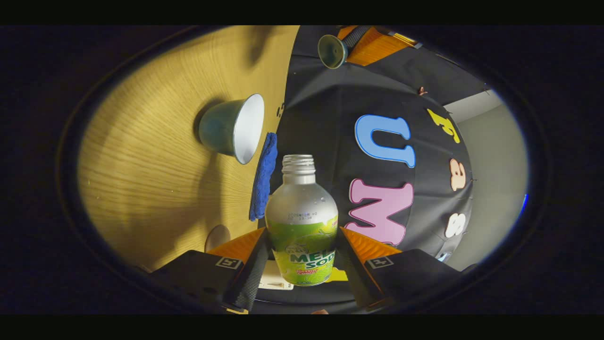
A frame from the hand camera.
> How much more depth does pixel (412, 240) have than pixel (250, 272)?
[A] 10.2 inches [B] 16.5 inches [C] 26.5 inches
[B] 16.5 inches
